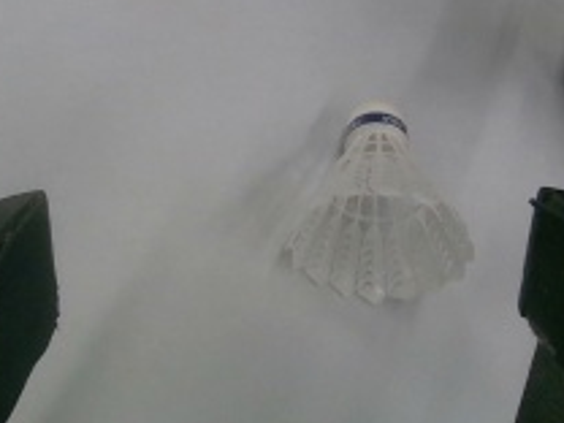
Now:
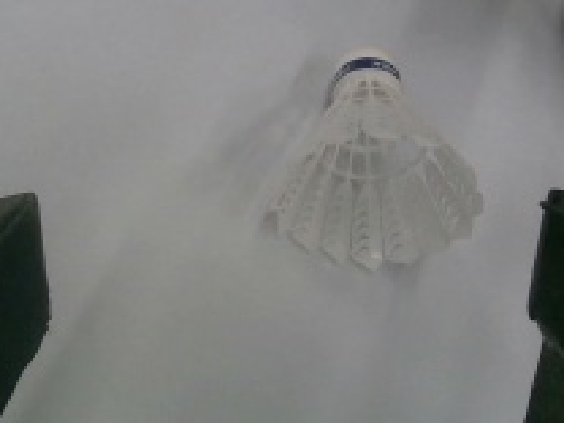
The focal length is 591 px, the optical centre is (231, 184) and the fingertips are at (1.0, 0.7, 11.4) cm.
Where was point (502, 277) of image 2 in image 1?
[491, 315]
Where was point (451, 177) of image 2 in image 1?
[447, 225]
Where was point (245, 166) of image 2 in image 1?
[262, 205]
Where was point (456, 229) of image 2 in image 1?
[451, 271]
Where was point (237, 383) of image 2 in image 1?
[248, 399]
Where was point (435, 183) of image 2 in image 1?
[433, 228]
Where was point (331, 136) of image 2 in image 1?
[341, 189]
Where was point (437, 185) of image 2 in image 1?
[435, 231]
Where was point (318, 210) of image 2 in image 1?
[328, 247]
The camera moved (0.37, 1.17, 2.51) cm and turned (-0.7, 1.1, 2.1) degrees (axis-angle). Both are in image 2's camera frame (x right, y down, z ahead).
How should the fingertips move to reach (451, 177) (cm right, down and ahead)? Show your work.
Match in image 1: (447, 225)
Lens distortion: small
With the camera's turn undone = (447, 225) rotated by (0.7, -1.1, -2.1) degrees = (435, 210)
Parallax in y = 210 - 177 = 33 px
Pixels from centre = 210 - 184 = 26 px
Depth = (focal length * move down - pixels from centre * move ahead) / parallax = (591 * 1.17 - 26 * 2.51) / 33 = (691.47 - 65.26) / 33 = 626.21 / 33 = 19.0 cm
Right of the camera = (x - centre x) * depth / focal length = (451 - 231) * 19.0 / 591 = 7.1 cm
Down from the camera = (y - centre y) * depth / focal length = (177 - 184) * 19.0 / 591 = -0.2 cm
Offset = (right, down, depth) - fingertips = (7.1, -0.2, 19.0) - (1.0, 0.7, 11.4) = (6.1, -0.9, 7.6) cm
Between the fingers? no
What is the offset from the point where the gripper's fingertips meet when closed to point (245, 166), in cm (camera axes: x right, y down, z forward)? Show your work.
Match in image 1: (262, 205)
Lens distortion: small
With the camera's turn undone = (262, 205) rotated by (0.7, -1.1, -2.1) degrees = (251, 197)
Parallax in y = 197 - 166 = 31 px
Pixels from centre = 197 - 184 = 13 px
Depth = (focal length * move down - pixels from centre * move ahead) / parallax = (591 * 1.17 - 13 * 2.51) / 31 = (691.47 - 32.63) / 31 = 658.84 / 31 = 21.3 cm
Right of the camera = (x - centre x) * depth / focal length = (245 - 231) * 21.3 / 591 = 0.5 cm
Down from the camera = (y - centre y) * depth / focal length = (166 - 184) * 21.3 / 591 = -0.6 cm
Offset = (right, down, depth) - fingertips = (0.5, -0.6, 21.3) - (1.0, 0.7, 11.4) = (-0.5, -1.3, 9.9) cm
Between the fingers? no
